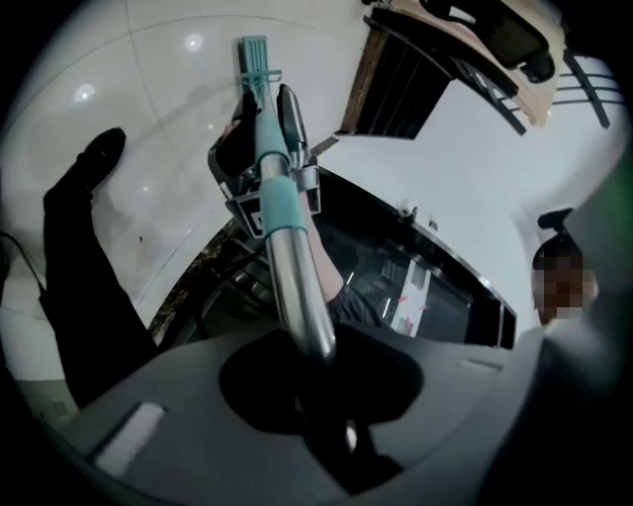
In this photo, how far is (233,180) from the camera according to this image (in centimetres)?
18.8
